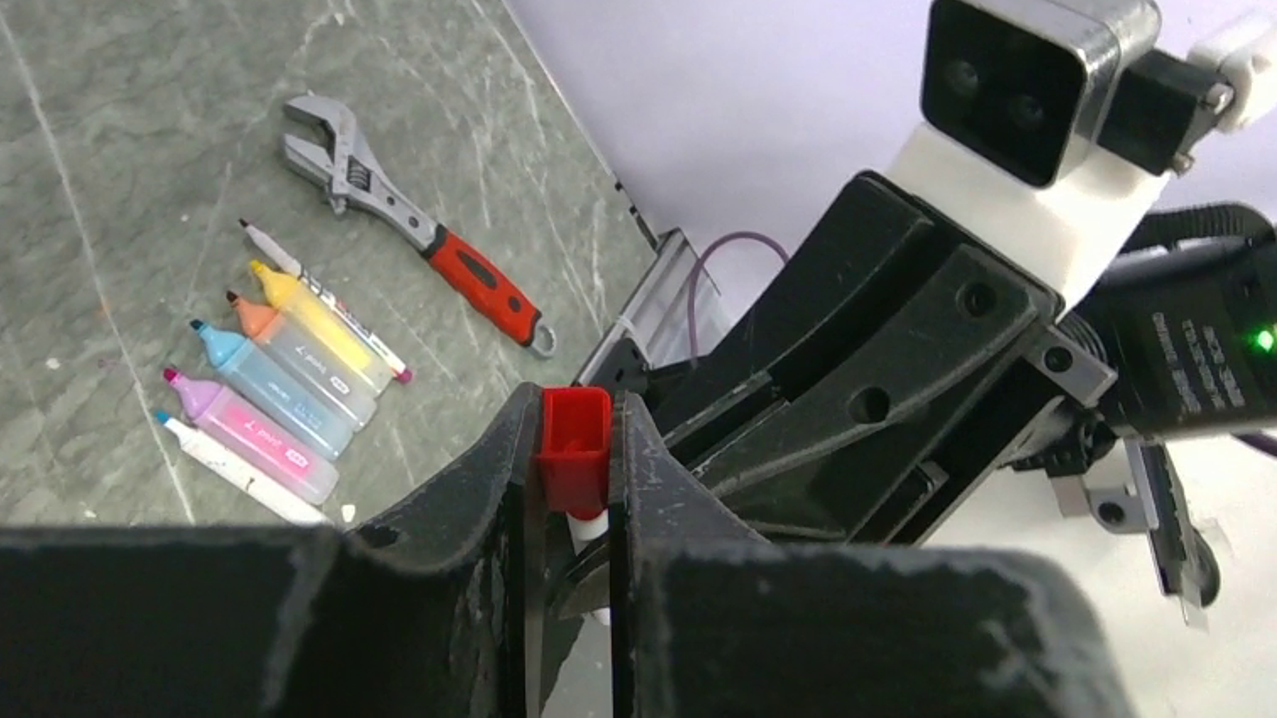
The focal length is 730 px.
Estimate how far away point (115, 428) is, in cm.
33.1
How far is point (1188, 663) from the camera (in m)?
1.06
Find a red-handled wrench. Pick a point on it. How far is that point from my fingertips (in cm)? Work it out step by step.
Where the fingertips would meet: at (584, 403), depth ≈ 14.9 cm
Red-handled wrench: at (335, 164), depth ≈ 44.9 cm
Ahead = object depth − fingertip depth = 44.9 − 14.9 = 30.0 cm
Right of the fingertips ≈ -16.7 cm
Down from the fingertips ≈ -11.2 cm
Straight-line distance = √(ahead² + right² + down²) = √(30.0² + (-16.7)² + (-11.2)²) = 36.1 cm
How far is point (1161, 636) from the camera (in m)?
1.05
